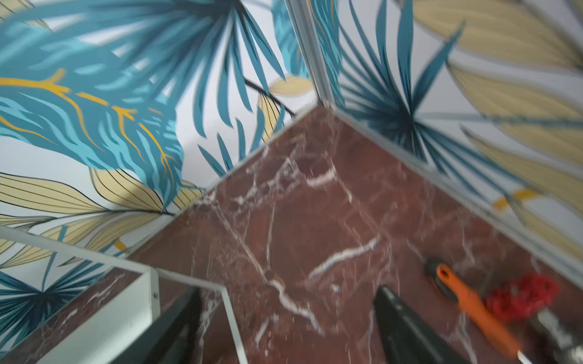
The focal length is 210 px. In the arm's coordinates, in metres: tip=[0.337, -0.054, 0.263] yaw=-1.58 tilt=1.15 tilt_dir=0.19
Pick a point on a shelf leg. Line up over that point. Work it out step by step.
Shelf leg: pixel (234, 321)
Where the gripper would land: (362, 328)
Offset right in the picture ≈ -0.209 m
Offset up in the picture ≈ 0.013 m
Picture right, in the arm's axes = (cos(yaw), sin(yaw)) = (cos(-1.58), sin(-1.58)) = (-0.009, -1.000)
Picture up, in the arm's axes = (-sin(yaw), cos(yaw)) = (1.000, -0.009)
Move = offset right * picture right + offset up * picture up = -0.209 * (-0.009, -1.000) + 0.013 * (1.000, -0.009) = (0.015, 0.209) m
Goal = tip + move = (0.337, -0.054) + (0.015, 0.209) = (0.352, 0.155) m
Length of the move = sqrt(0.015^2 + 0.209^2) = 0.210 m
Lined up already (within 0.02 m)? 0.210 >= 0.02, so no
